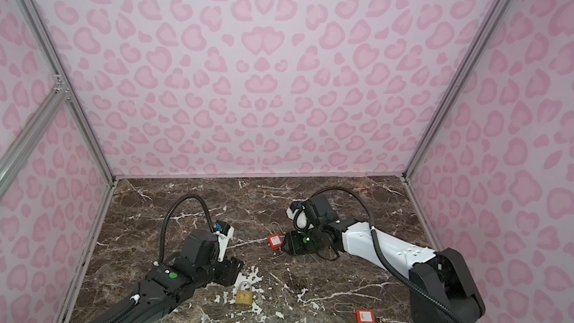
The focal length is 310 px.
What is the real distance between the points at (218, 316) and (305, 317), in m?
0.247
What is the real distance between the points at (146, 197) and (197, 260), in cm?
61.5
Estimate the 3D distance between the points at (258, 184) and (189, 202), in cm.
27.2
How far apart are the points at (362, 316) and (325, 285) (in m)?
0.133
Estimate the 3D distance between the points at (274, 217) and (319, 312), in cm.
35.8
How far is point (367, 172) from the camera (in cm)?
126.4
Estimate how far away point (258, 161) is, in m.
1.224
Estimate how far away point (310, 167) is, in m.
1.253
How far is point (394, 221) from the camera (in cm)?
109.3
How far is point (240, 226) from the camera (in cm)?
108.1
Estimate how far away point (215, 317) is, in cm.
88.0
